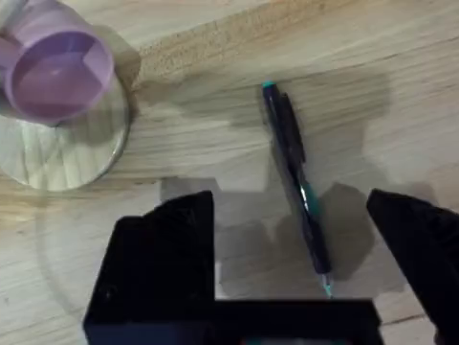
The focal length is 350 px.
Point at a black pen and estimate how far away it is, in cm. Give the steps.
Position in the image: (279, 110)
Opposite edges: (272, 82), (323, 286)
Size in the image = sqrt((323 - 272)^2 + (286 - 82)^2) = 210 px
True size ≈ 14.0 cm
Distance = focal length * true size / size in the image = 350 * 14.0 / 210 = 23.3 cm
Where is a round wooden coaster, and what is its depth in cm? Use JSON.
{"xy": [54, 158], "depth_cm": 23.4}
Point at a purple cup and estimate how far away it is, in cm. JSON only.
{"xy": [48, 57], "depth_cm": 19.8}
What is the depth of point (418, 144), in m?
0.229
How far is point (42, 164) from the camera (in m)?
0.235
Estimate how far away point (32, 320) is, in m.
0.248
